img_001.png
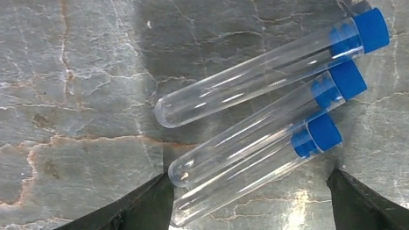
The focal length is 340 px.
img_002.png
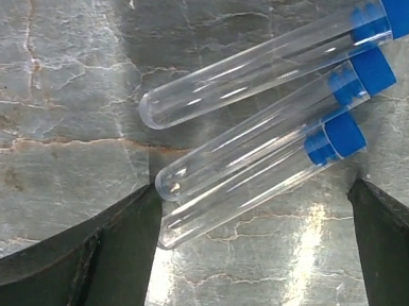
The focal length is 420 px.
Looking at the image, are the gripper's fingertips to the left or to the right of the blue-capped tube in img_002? Left
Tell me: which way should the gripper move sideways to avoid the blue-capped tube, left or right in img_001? Left
